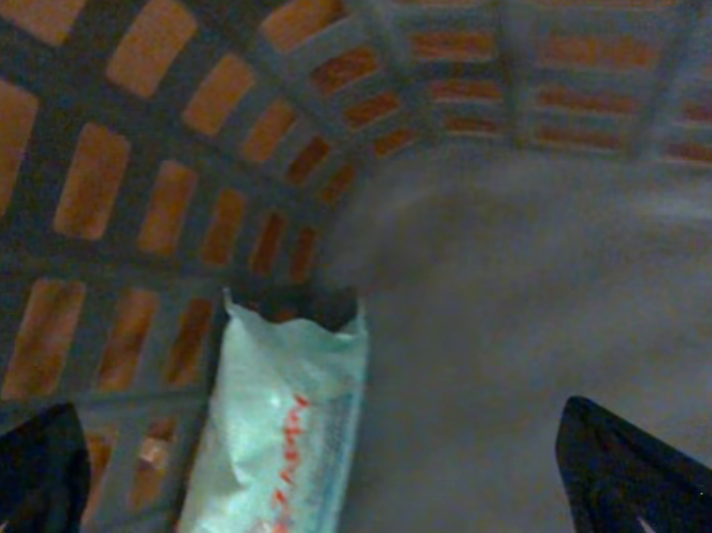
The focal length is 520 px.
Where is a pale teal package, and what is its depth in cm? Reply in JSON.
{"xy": [278, 439], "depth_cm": 16.2}
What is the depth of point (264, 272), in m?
0.178
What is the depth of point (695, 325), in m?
0.159
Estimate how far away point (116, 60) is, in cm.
10.9
